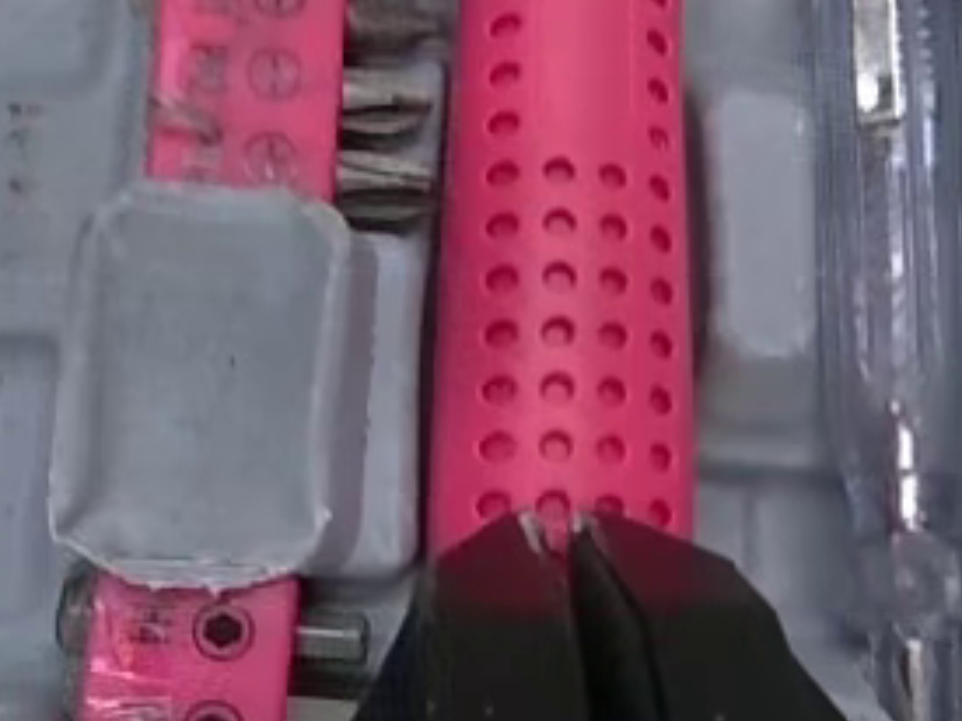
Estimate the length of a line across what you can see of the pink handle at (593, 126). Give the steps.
Real size ≈ 2.0 cm
Opposite edges: (453, 122), (684, 129)
Apparent size = √((684 - 453)² + (129 - 122)²) = 231 px
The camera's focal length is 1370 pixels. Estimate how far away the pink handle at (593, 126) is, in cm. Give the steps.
Distance = focal length × real size / apparent size = 1370 × 2.0 / 231 = 11.9 cm
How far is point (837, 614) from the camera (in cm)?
11.6
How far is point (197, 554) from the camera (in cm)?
10.8
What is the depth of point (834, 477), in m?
0.118
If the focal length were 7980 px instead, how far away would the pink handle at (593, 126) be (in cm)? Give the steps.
Distance = focal length × real size / apparent size = 7980 × 2.0 / 231 = 69.1 cm
